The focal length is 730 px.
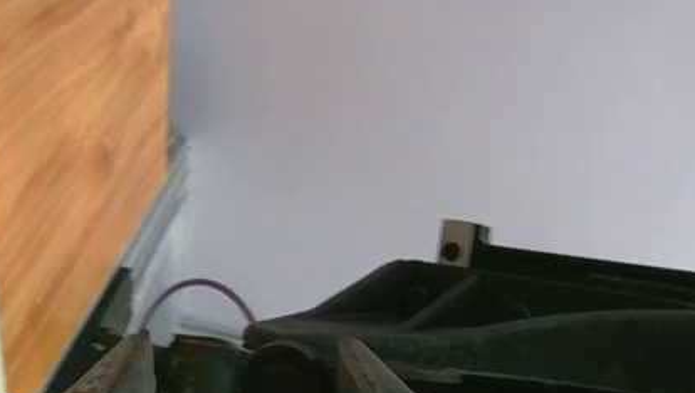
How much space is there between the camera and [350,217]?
85.6 centimetres

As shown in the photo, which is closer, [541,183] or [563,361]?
[563,361]

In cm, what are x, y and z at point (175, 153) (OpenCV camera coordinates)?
(-18.8, -4.6, 77.7)

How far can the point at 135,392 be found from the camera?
108 millimetres

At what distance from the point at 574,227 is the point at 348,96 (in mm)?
289

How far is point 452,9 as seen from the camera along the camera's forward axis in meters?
0.712

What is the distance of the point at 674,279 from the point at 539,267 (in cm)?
3.5

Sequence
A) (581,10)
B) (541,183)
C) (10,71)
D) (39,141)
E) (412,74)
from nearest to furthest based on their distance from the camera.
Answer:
(10,71)
(39,141)
(581,10)
(412,74)
(541,183)

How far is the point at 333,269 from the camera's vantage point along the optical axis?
0.902m

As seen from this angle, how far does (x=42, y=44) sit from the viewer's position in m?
0.410

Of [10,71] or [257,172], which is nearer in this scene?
[10,71]

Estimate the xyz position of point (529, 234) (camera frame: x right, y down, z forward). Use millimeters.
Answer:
(198, 44, 842)

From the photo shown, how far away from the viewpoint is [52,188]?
46.0cm

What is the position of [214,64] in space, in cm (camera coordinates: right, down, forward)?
(-14.2, -13.8, 76.5)

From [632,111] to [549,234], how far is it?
0.522 ft

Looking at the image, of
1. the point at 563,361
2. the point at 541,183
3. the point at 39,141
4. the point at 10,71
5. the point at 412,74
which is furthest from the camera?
the point at 541,183

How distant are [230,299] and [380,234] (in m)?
0.217

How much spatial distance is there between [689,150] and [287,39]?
41.1cm

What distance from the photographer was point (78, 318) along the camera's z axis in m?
0.555

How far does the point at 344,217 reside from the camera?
0.857 m

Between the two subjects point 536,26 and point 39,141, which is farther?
point 536,26

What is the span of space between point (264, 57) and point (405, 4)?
150mm

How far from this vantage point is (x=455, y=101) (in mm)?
764
